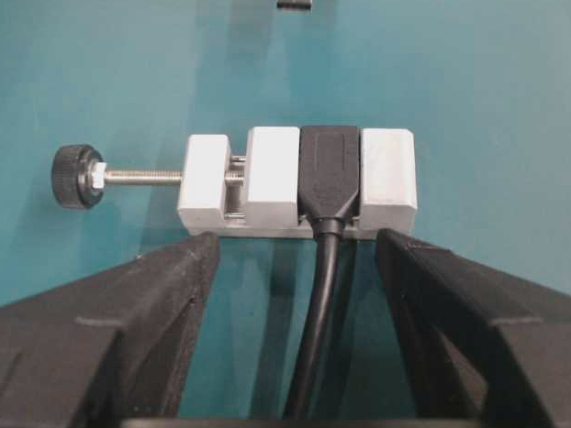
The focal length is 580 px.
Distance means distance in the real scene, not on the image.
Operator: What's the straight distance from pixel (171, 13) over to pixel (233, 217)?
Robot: 10.0cm
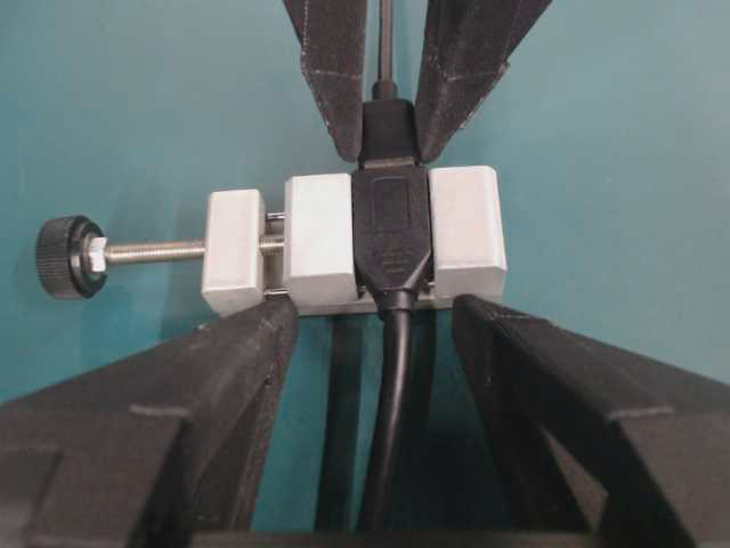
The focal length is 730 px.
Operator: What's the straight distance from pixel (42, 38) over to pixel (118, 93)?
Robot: 3.6cm
